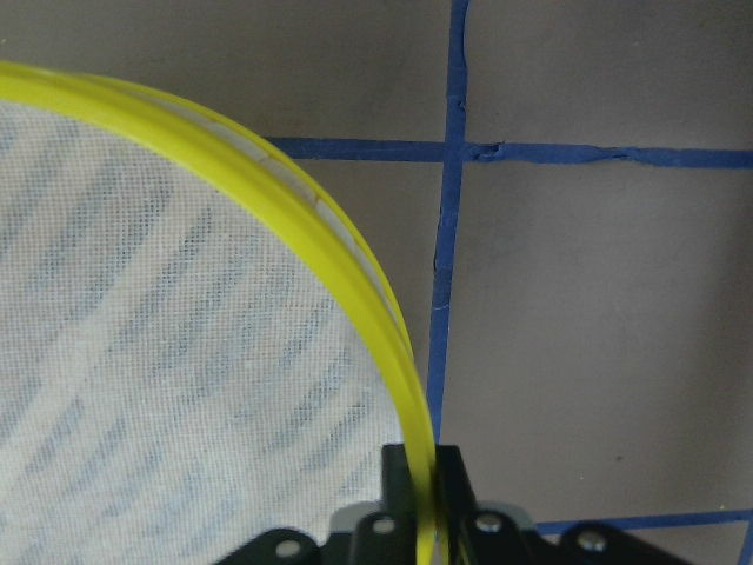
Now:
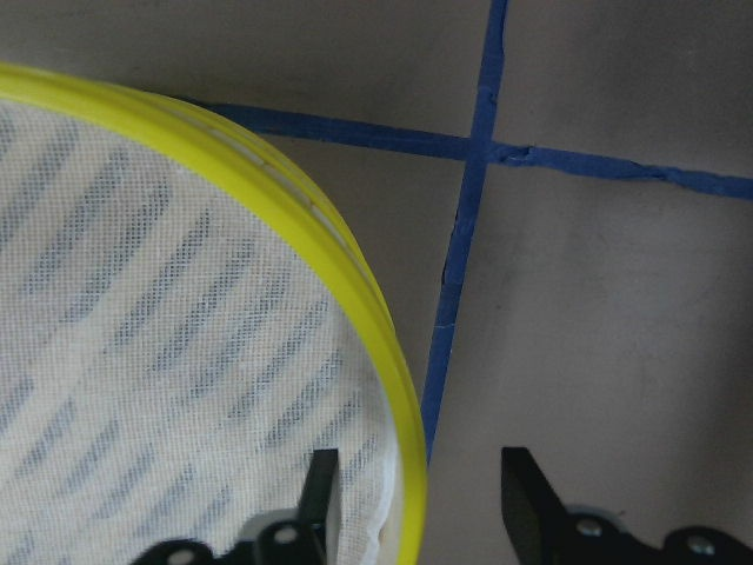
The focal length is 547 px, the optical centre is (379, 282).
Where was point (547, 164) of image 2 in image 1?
[516, 157]
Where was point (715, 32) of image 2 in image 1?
[657, 22]
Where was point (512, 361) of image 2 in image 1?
[504, 333]
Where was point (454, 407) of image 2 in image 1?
[457, 377]
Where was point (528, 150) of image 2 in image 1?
[498, 146]
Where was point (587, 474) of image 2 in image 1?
[583, 426]
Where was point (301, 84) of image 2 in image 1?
[293, 112]
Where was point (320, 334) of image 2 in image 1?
[327, 328]
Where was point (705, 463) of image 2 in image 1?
[691, 407]
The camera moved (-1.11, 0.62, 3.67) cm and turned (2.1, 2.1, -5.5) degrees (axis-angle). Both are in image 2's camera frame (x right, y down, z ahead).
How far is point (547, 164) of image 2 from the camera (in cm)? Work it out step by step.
In image 1: (516, 157)
Lens distortion: small
Corrected for the turn = (516, 157) rotated by (-2.1, -2.1, 5.5) degrees = (504, 191)
Shift in x = 504 - 547 = -43 px
Pixels from centre = 504 - 379 = 125 px
Depth = (focal length × move right - pixels from centre × move ahead) / shift = (547 × (-1.11) - 125 × 3.67) / (-43) = (-607.17 - 458.75) / (-43) = -1065.92 / (-43) = 24.8 cm
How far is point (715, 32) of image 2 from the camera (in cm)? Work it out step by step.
In image 1: (657, 22)
Lens distortion: small
Corrected for the turn = (657, 22) rotated by (-2.1, -2.1, 5.5) degrees = (650, 76)
Shift in x = 650 - 715 = -65 px
Pixels from centre = 650 - 379 = 271 px
Depth = (focal length × move right - pixels from centre × move ahead) / shift = (547 × (-1.11) - 271 × 3.67) / (-65) = (-607.17 - 994.57) / (-65) = -1601.74 / (-65) = 24.6 cm
